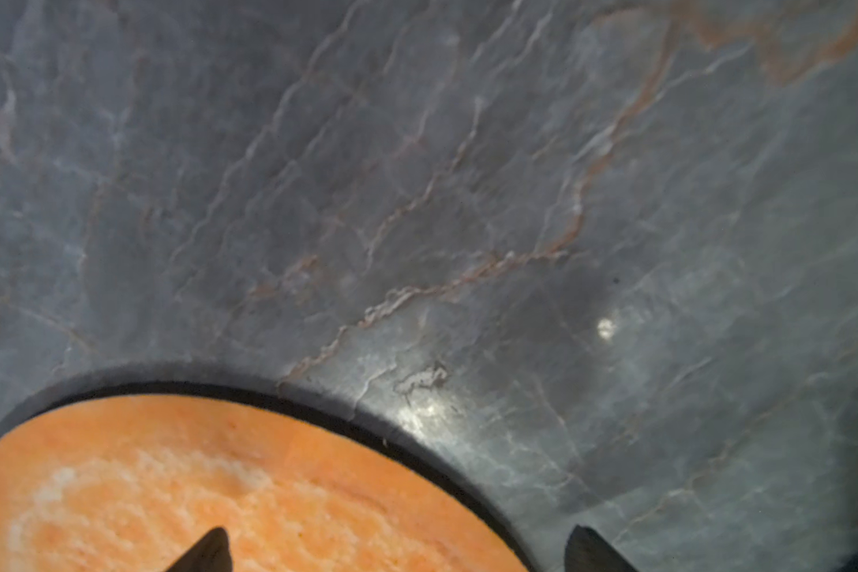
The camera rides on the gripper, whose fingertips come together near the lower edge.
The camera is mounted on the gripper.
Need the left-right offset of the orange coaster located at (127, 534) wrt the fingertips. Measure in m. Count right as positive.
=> -0.08
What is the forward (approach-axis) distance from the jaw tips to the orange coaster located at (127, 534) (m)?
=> 0.02
